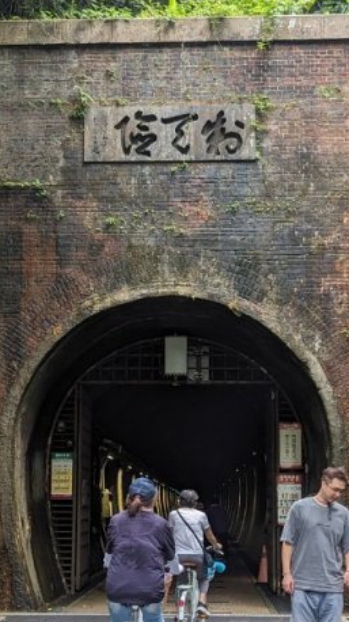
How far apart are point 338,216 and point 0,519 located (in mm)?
6121

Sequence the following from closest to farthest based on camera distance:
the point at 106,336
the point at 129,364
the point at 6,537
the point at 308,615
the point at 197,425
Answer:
1. the point at 308,615
2. the point at 6,537
3. the point at 106,336
4. the point at 129,364
5. the point at 197,425

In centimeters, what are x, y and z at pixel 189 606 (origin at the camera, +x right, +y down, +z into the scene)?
(15, 297, 961)

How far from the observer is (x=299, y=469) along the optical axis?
15458 mm

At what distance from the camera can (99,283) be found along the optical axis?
13.4 m

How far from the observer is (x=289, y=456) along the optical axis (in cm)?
1548

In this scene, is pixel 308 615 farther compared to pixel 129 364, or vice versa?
pixel 129 364

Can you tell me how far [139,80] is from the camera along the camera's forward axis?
13933 mm

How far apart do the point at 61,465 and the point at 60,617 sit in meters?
4.57

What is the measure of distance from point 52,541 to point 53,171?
5808 millimetres

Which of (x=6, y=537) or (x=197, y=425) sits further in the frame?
(x=197, y=425)

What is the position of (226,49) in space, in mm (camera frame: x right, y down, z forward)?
(716, -3606, 13980)

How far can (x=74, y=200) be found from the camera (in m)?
13.6

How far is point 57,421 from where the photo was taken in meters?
16.3

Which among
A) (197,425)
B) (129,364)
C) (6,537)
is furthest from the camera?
(197,425)

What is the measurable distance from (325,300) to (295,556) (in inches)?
246

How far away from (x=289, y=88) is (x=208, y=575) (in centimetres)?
693

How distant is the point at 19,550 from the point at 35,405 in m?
2.17

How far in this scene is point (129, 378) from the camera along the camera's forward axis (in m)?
19.3

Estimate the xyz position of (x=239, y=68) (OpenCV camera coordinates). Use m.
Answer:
(0.90, -3.34, 13.93)

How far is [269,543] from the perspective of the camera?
17.2 m

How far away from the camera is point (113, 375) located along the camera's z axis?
18523mm

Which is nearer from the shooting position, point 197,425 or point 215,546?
point 215,546
